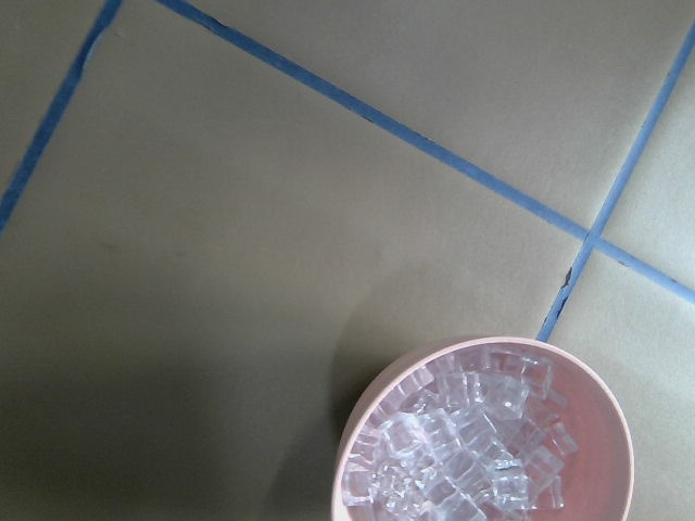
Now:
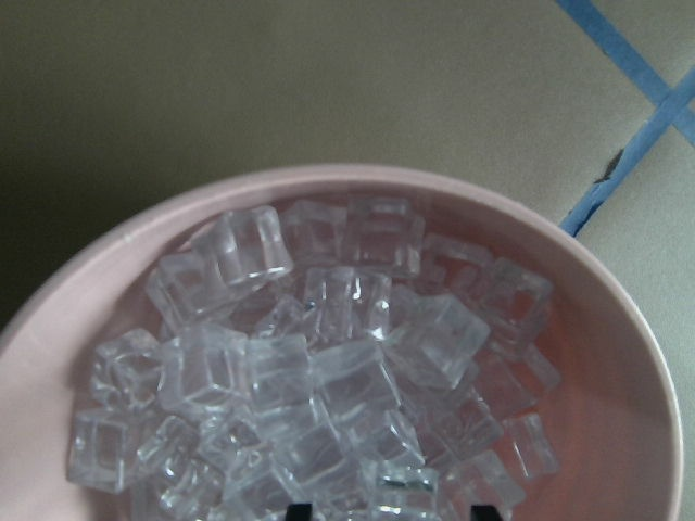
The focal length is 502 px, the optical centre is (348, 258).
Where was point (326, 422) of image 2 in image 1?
[462, 448]
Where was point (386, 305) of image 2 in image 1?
[479, 385]
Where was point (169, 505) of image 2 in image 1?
[392, 508]
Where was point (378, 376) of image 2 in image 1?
[483, 420]
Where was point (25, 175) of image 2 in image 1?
[272, 354]
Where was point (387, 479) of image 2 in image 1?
[498, 468]
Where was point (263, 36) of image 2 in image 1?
[378, 258]
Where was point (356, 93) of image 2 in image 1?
[428, 274]
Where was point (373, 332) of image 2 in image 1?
[476, 400]
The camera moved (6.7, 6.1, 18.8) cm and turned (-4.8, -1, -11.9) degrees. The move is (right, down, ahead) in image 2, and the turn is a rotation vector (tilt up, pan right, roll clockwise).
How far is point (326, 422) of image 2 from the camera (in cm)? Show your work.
In image 1: (462, 448)
Lens distortion: small
With the camera's turn undone = (462, 448) rotated by (4.8, 1, 11.9) degrees = (431, 422)
Parallax in x = 431 − 326 = 105 px
Pixels from centre = 431 − 348 = 83 px
Depth = (focal length × move right − pixels from centre × move ahead) / parallax = (502 × 6.7 − 83 × 18.8) / 105 = (3363.4 − 1560.4) / 105 = 1803 / 105 = 17.2 cm
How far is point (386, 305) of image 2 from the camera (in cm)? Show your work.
In image 1: (479, 385)
Lens distortion: small
With the camera's turn undone = (479, 385) rotated by (4.8, 1, 11.9) degrees = (461, 366)
Parallax in x = 461 − 386 = 75 px
Pixels from centre = 461 − 348 = 113 px
Depth = (focal length × move right − pixels from centre × move ahead) / parallax = (502 × 6.7 − 113 × 18.8) / 75 = (3363.4 − 2124.4) / 75 = 1239 / 75 = 16.5 cm
